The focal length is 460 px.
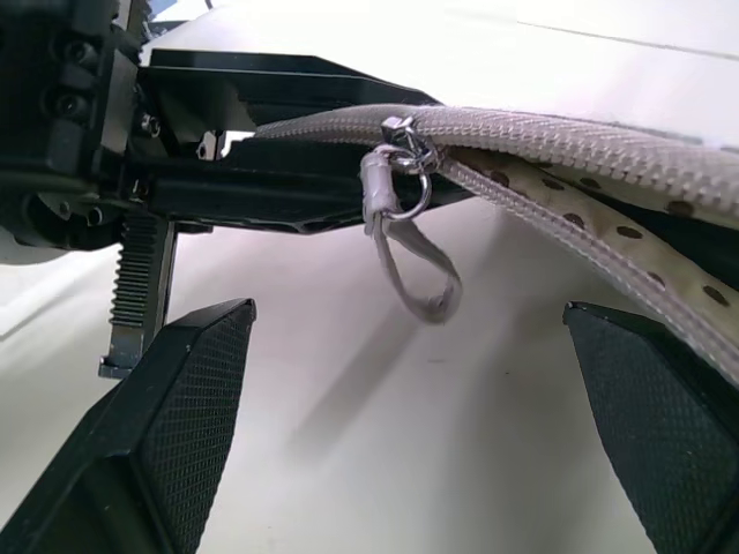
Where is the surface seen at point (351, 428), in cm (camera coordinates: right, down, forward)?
(-0.4, 5.0, 14.8)

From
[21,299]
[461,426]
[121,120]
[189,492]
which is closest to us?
[189,492]

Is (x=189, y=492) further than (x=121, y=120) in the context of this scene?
No

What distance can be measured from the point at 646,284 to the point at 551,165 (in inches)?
0.97

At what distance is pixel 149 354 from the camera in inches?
2.71

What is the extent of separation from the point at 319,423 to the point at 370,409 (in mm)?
18

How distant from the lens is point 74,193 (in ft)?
0.288

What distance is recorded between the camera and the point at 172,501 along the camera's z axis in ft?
0.204

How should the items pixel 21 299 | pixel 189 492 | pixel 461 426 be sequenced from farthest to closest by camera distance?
pixel 21 299 → pixel 461 426 → pixel 189 492

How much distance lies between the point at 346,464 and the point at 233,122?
105 mm

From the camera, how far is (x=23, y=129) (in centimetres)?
7.9

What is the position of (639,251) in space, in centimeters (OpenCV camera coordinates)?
(4.4, -0.4, 7.3)

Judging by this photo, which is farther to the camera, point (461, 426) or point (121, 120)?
point (461, 426)

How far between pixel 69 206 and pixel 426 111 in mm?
79

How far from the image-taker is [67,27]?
8.1 cm

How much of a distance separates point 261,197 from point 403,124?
0.035 m

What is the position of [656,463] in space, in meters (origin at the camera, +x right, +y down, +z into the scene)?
(0.044, 0.028, 0.068)

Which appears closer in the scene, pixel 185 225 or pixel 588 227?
pixel 588 227

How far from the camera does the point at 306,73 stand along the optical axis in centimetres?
10.2

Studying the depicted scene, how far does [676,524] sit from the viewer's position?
0.064m

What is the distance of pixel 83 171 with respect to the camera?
8.4 cm

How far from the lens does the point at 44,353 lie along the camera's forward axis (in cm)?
21.2
